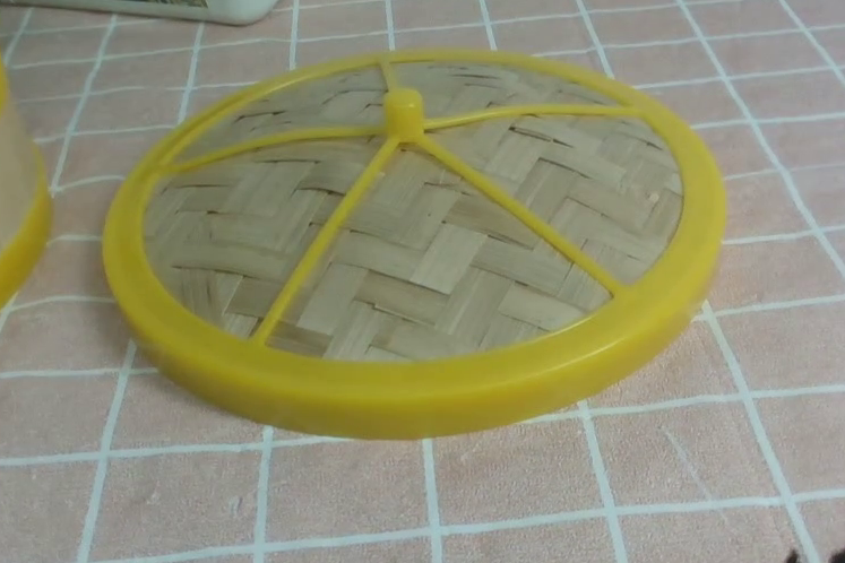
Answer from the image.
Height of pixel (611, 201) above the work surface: 23 millimetres
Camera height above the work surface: 219 millimetres
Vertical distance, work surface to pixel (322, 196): 31 millimetres
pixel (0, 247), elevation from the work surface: 17 millimetres
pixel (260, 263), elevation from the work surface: 24 millimetres
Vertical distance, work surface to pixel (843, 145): 0 millimetres
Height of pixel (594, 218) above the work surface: 24 millimetres
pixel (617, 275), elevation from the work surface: 20 millimetres
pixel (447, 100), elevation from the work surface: 33 millimetres
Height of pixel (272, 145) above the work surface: 29 millimetres
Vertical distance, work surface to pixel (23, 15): 0 millimetres
